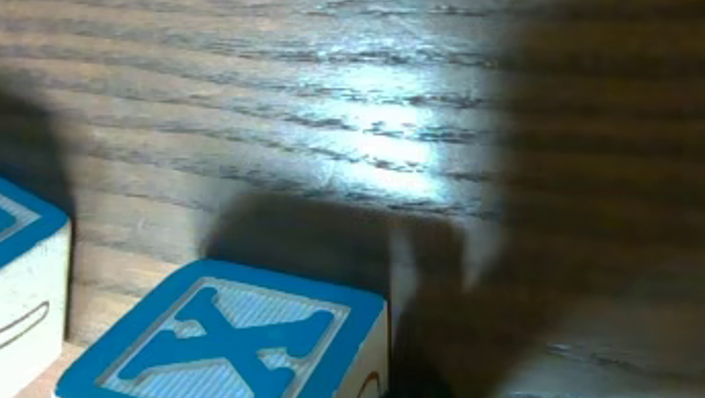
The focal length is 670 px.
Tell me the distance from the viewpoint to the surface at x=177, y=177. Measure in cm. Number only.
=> 9.3
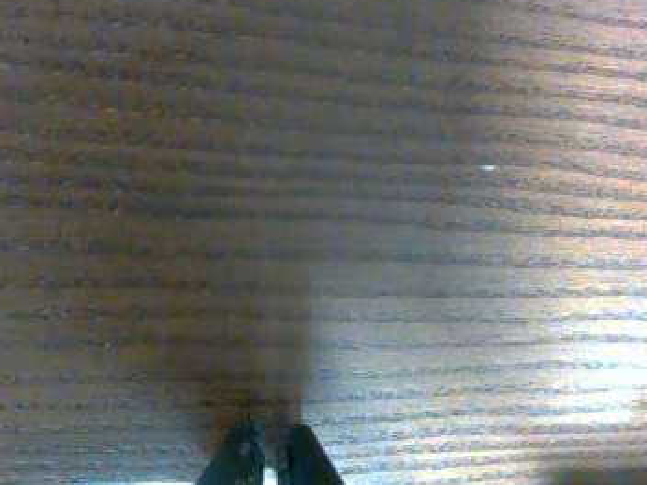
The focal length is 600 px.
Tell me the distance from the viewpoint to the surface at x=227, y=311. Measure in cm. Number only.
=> 8.8
